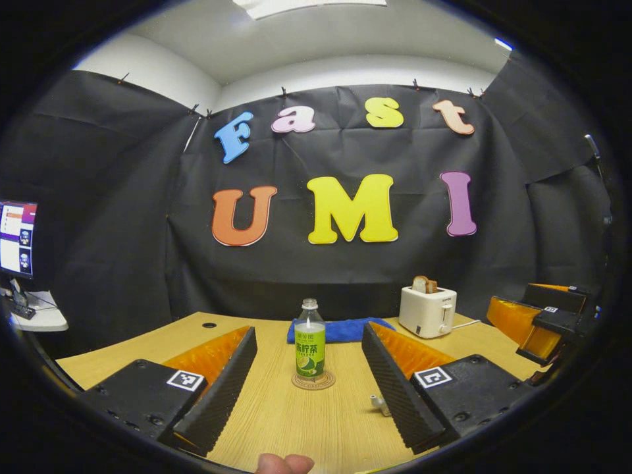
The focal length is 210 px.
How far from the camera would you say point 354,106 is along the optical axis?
0.838 m

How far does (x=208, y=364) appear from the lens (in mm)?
81

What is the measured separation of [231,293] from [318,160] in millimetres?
699

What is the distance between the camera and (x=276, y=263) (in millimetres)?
739

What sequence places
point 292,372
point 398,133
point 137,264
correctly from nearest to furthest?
point 292,372, point 137,264, point 398,133

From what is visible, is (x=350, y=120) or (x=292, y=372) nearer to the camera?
(x=292, y=372)

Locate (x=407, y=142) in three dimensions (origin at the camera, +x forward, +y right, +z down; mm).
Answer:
(770, 400, -467)

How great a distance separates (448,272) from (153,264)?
1.221m

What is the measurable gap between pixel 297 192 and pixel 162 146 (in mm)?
783

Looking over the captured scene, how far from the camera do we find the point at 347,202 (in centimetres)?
74.5

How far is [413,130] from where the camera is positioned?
779 millimetres

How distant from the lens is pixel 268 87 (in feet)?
3.440

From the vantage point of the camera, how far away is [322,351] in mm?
334

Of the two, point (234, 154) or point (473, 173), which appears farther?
point (234, 154)

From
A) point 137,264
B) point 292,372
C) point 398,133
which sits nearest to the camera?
point 292,372

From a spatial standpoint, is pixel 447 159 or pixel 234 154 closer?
pixel 447 159

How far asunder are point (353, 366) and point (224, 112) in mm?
1553

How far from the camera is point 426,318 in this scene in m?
0.478

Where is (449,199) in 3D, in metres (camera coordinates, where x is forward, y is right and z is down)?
(0.709, 0.534, -0.174)

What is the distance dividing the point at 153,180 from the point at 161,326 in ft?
2.478

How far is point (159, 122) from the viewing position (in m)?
0.727

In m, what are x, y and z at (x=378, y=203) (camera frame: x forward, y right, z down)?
(0.729, 0.225, -0.139)

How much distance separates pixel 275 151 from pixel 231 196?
1.015ft
